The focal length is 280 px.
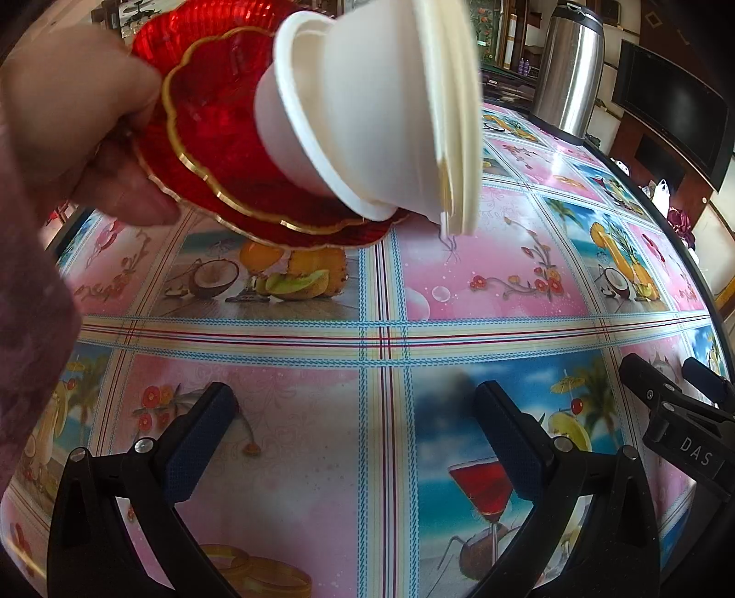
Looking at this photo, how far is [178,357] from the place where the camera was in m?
0.12

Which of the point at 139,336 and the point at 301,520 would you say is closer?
the point at 301,520

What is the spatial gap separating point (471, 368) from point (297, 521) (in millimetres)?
97

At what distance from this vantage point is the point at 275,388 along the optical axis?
11.3cm

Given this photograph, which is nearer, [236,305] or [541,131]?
[236,305]

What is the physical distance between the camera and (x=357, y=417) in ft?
0.35

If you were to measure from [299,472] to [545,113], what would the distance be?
0.61 metres

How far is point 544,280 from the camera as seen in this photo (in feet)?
0.48

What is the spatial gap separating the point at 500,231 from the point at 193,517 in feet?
0.77

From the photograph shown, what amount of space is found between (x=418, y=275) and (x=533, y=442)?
103 millimetres

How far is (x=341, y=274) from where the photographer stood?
149mm

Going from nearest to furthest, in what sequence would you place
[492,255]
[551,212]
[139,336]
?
[139,336]
[492,255]
[551,212]

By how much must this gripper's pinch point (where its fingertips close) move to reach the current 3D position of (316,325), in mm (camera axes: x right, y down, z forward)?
(-17, -23, 0)

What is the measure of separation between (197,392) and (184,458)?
5.0 centimetres

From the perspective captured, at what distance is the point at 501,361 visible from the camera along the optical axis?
118 mm

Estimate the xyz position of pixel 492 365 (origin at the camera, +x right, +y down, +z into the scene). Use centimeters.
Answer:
(6.5, 2.9, 11.7)

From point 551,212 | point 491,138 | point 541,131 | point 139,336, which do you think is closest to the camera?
point 139,336

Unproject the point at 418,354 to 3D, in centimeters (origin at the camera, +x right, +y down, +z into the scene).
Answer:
(2.9, 2.4, 12.2)

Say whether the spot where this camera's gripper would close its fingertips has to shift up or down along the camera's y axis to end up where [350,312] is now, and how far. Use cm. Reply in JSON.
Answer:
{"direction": "up", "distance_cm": 3.0}

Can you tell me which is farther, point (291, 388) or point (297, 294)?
point (297, 294)

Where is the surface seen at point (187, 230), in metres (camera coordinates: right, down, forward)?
(-0.121, -0.052, 0.177)

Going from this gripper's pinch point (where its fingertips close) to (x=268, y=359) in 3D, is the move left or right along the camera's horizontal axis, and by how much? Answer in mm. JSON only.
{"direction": "left", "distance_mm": 37}

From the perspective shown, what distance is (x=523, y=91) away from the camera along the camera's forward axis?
1213mm

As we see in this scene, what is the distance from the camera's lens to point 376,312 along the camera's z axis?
0.442 ft

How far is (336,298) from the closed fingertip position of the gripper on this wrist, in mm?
38

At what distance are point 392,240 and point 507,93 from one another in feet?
6.49

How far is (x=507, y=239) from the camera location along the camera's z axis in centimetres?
16.5
